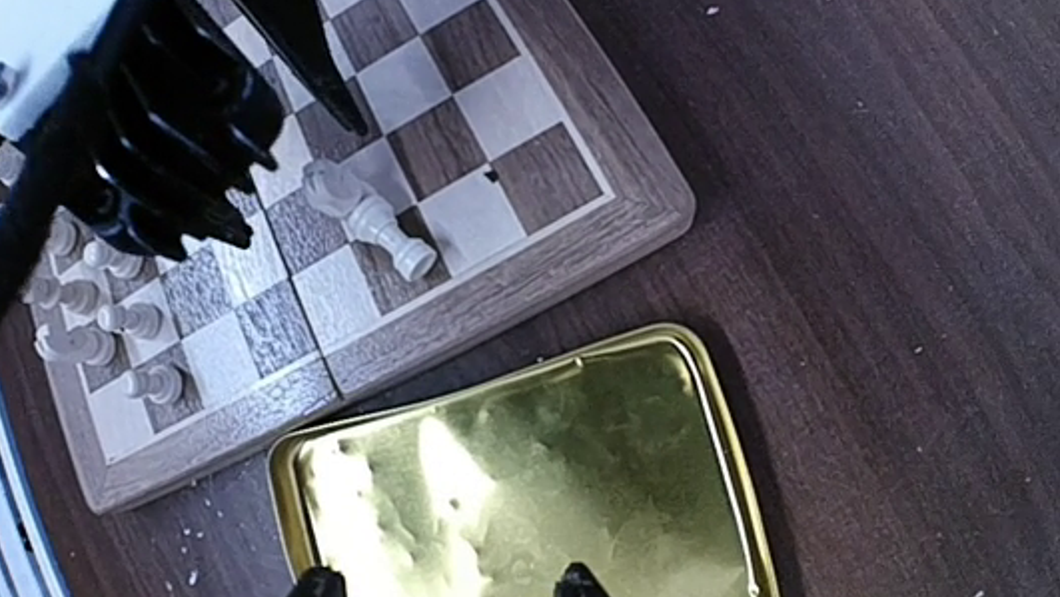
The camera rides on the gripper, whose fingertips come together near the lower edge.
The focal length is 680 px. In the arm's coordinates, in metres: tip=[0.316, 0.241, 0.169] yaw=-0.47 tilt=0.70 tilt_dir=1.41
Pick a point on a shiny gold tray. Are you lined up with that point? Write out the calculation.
Shiny gold tray: at (450, 506)
Where the gripper would land if lowered vertically: (549, 479)
Error right in the image ≈ -0.039 m
Error up in the image ≈ -0.010 m
Image right, in the arm's axes = (cos(yaw), sin(yaw)) = (cos(-0.47), sin(-0.47)) = (0.892, -0.453)
Image up, in the arm's axes = (-sin(yaw), cos(yaw)) = (0.453, 0.892)
Move = error right × image right + error up × image up = -0.039 × (0.892, -0.453) + (-0.010) × (0.453, 0.892) = (-0.039, 0.009) m
Goal = tip + move = (0.316, 0.241) + (-0.039, 0.009) = (0.277, 0.250) m
Length of the move = √((-0.039)² + 0.009²) = 0.040 m
Lined up (within 0.02 m)? 0.040 ≥ 0.02, so no
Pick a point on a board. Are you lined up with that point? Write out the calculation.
Board: at (512, 148)
Where the gripper would land if lowered vertically: (549, 479)
Error right in the image ≈ -0.006 m
Error up in the image ≈ 0.118 m
Image right, in the arm's axes = (cos(yaw), sin(yaw)) = (cos(-0.47), sin(-0.47)) = (0.892, -0.453)
Image up, in the arm's axes = (-sin(yaw), cos(yaw)) = (0.453, 0.892)
Move = error right × image right + error up × image up = -0.006 × (0.892, -0.453) + 0.118 × (0.453, 0.892) = (0.048, 0.108) m
Goal = tip + move = (0.316, 0.241) + (0.048, 0.108) = (0.364, 0.349) m
Length of the move = √(0.048² + 0.108²) = 0.118 m
Lined up (within 0.02 m)? 0.118 ≥ 0.02, so no
